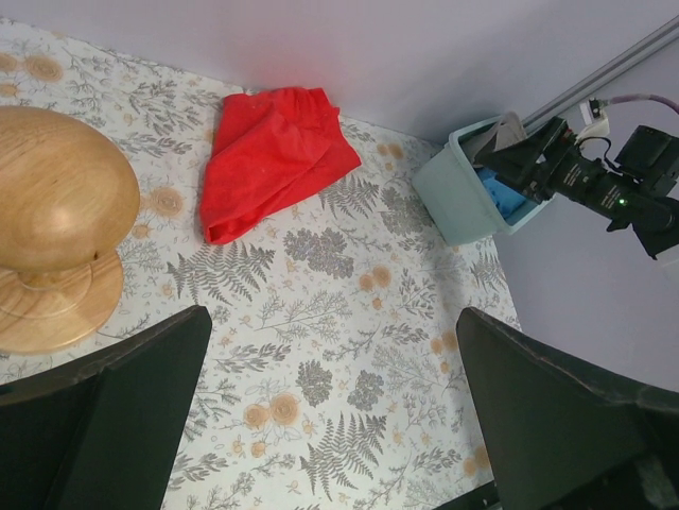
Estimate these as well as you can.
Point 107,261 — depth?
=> 45.8 centimeters
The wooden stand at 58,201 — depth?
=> 25.9 centimeters
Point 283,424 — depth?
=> 53.1 centimeters
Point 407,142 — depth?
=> 91.8 centimeters
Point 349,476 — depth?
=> 55.7 centimeters
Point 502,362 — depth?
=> 11.1 centimeters
